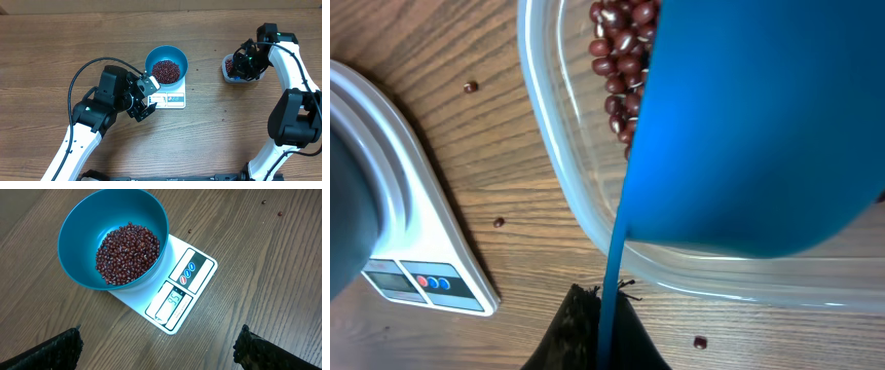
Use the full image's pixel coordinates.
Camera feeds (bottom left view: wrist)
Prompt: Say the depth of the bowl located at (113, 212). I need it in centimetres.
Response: 28.9 cm, roughly.

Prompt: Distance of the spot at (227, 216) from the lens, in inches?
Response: Roughly 12.8 in.

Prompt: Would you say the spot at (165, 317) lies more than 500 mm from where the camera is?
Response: no

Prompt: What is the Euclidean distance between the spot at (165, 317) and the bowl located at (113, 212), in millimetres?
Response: Straight line: 205 mm.

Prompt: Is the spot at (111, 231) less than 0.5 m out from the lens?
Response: yes

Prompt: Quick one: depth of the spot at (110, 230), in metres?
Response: Maybe 0.304 m.

